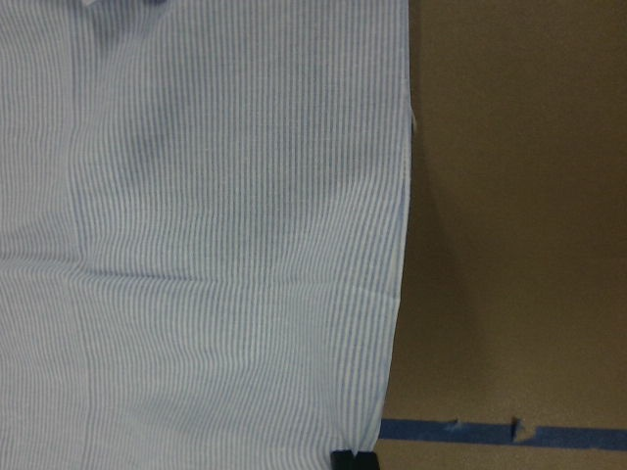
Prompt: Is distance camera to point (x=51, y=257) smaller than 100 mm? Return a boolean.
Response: false

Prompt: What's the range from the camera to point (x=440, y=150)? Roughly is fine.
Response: 192 mm

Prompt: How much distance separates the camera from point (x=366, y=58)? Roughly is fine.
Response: 189 mm

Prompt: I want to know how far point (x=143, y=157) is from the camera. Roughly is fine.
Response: 205 mm

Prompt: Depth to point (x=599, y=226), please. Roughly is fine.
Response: 187 mm

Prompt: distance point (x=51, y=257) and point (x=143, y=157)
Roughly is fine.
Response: 69 mm

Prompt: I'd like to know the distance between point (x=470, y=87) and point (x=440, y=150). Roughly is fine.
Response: 28 mm

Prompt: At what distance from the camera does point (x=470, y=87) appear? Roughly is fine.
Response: 188 mm

